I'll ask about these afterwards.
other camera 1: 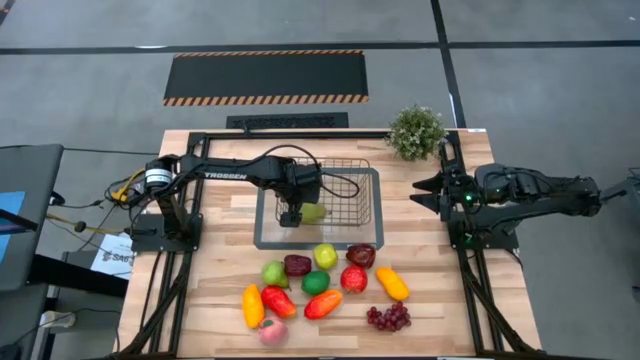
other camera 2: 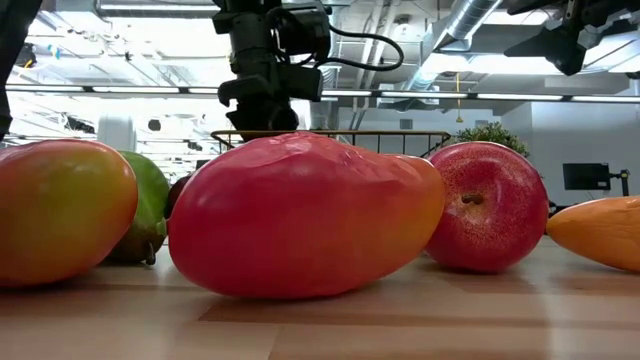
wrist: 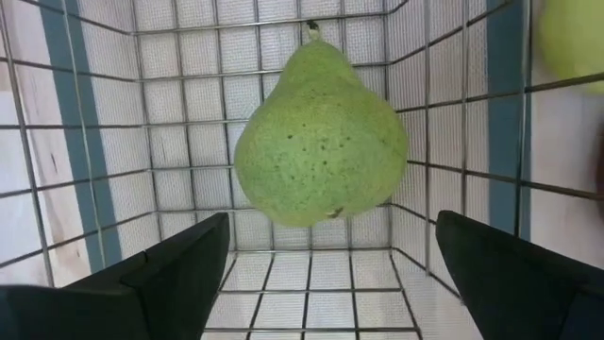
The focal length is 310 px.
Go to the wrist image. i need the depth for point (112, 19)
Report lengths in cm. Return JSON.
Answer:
{"estimate_cm": 19.0}
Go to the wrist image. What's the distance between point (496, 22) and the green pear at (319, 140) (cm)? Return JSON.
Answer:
{"estimate_cm": 14.1}
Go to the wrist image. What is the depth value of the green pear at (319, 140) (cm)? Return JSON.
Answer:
{"estimate_cm": 11.3}
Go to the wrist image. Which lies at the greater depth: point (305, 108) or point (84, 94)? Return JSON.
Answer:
{"estimate": "point (84, 94)"}
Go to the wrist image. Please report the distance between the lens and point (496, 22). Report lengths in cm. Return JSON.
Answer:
{"estimate_cm": 17.2}
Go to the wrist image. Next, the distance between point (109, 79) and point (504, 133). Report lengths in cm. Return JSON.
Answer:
{"estimate_cm": 24.8}
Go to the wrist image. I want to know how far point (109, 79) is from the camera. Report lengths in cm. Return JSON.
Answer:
{"estimate_cm": 19.6}
